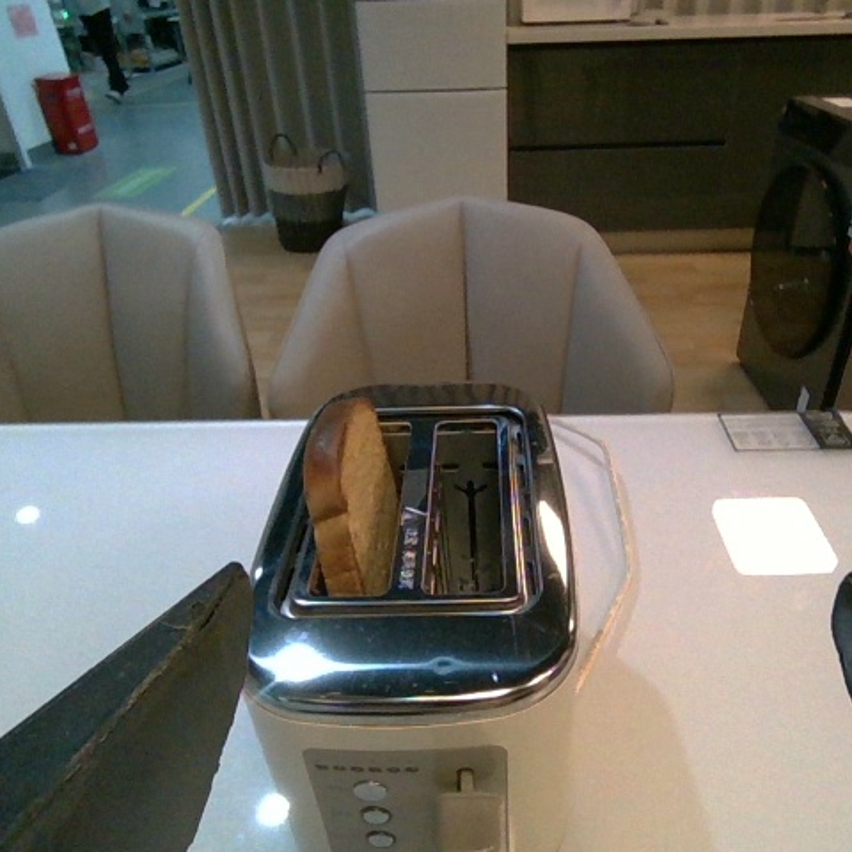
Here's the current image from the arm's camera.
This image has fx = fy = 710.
(1) how much to nudge the hand left or right for the bread at (350,483)
Solution: Left 7.3 centimetres.
